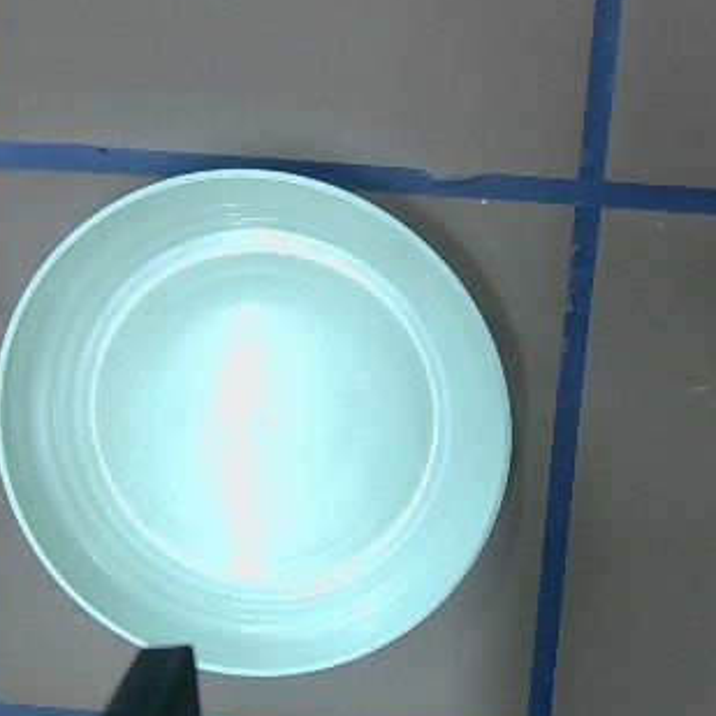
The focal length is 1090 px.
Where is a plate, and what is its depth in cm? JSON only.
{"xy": [253, 429], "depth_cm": 43.3}
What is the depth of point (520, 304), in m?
0.427
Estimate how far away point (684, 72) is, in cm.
40.7
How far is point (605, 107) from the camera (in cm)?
41.1
